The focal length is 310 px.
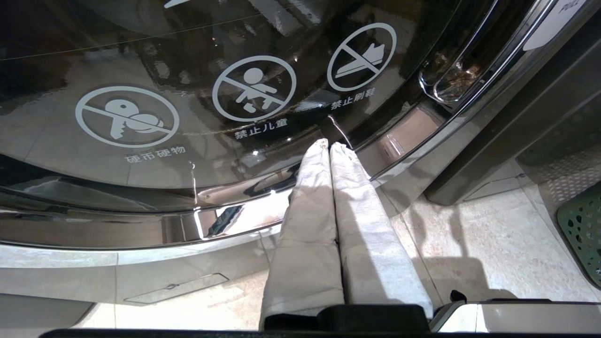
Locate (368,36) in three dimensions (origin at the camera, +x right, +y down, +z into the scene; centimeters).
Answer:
(4.5, -8.5, 19.0)

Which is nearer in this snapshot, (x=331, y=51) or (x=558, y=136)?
(x=331, y=51)

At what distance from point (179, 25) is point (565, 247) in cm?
92.9

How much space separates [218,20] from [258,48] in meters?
0.026

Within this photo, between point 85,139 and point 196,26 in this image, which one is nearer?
point 196,26

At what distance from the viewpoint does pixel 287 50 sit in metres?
0.176

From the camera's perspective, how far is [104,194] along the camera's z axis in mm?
232

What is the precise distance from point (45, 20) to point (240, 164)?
14.8 centimetres

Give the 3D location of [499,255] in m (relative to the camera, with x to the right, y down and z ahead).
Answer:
(0.473, 0.191, 0.703)

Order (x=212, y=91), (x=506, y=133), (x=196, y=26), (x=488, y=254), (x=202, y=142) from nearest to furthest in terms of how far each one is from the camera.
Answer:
(x=196, y=26) → (x=212, y=91) → (x=202, y=142) → (x=506, y=133) → (x=488, y=254)

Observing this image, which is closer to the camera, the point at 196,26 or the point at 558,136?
the point at 196,26

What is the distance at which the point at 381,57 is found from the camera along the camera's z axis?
21.2 cm

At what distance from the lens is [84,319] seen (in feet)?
2.084

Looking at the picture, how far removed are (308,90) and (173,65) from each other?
87mm

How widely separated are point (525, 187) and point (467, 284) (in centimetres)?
30.1

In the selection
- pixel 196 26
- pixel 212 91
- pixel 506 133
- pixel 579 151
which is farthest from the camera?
pixel 579 151

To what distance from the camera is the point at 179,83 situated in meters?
0.169

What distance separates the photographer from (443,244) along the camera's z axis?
712mm

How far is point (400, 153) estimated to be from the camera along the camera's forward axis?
1.081 feet

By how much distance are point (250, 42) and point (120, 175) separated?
0.134 m

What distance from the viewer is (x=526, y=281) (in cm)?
67.8

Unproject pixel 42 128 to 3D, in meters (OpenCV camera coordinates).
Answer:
(-0.138, -0.024, 0.168)

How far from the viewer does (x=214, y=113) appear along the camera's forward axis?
19.7 cm
